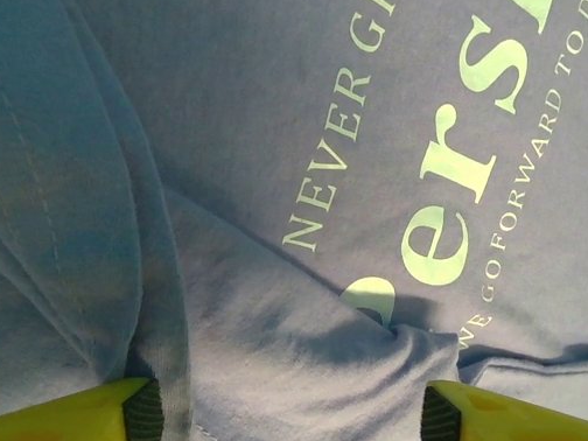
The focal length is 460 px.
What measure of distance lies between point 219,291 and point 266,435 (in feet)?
0.15

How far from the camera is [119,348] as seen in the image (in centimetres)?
9.4

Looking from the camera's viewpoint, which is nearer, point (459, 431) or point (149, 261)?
point (459, 431)

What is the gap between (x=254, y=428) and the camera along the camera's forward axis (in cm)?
12.3

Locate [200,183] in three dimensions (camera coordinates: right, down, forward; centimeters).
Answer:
(-2.2, -0.9, 10.8)

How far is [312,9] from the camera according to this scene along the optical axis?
11.2cm

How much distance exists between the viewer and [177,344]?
99mm

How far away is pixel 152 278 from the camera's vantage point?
0.10m

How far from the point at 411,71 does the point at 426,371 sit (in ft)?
0.30

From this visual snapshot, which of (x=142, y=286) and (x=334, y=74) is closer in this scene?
(x=142, y=286)

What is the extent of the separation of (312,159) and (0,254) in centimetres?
7.5

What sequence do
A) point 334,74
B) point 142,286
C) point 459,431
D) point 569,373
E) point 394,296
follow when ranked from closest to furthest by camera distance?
point 459,431
point 142,286
point 334,74
point 394,296
point 569,373

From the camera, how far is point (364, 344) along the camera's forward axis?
132mm

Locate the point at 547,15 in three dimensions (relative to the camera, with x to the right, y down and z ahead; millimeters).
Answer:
(84, -68, 154)

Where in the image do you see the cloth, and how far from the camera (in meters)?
[294,354], 0.120 meters

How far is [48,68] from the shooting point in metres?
0.08

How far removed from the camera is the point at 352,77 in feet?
0.40

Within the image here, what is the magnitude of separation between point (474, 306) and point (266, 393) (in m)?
0.09
